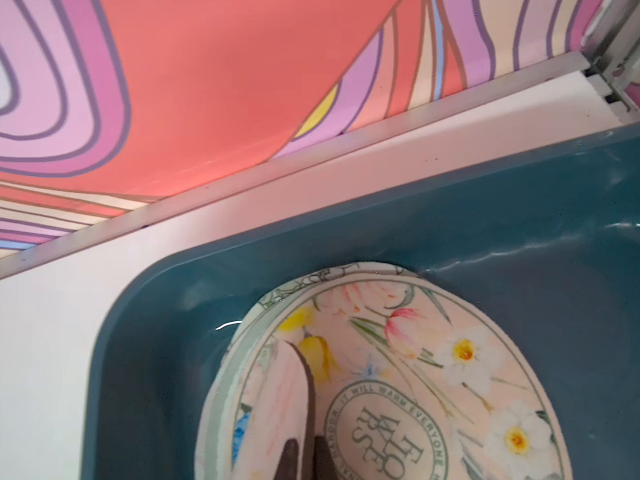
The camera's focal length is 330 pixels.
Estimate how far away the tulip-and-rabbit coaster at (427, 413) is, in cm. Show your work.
Actual span ≈ 18.8 cm
Edge pixels: (203, 416), (555, 416)
Apparent span = 555 - 203 = 352 px
Depth = focal length * actual span / apparent span = 330 * 18.8 / 352 = 17.6 cm
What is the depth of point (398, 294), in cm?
18.6
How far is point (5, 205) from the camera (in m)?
0.272
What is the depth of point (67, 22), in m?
0.183
